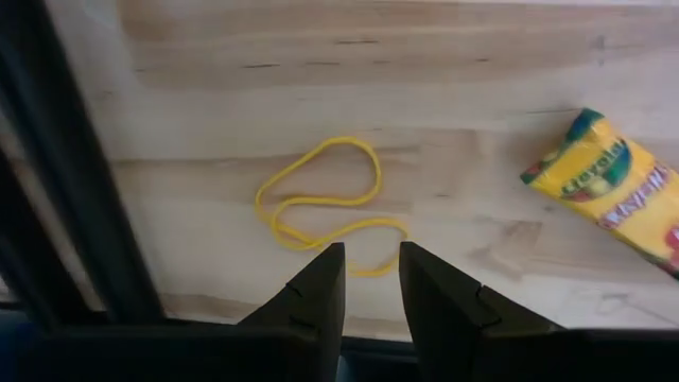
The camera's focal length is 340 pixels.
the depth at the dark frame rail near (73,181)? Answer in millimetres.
Approx. 160 mm

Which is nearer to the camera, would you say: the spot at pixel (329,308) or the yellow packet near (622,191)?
The spot at pixel (329,308)

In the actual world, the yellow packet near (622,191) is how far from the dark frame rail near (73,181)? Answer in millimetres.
Approx. 233 mm

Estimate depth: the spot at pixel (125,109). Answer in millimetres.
Approx. 153 mm

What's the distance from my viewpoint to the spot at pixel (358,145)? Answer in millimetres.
Approx. 150 mm

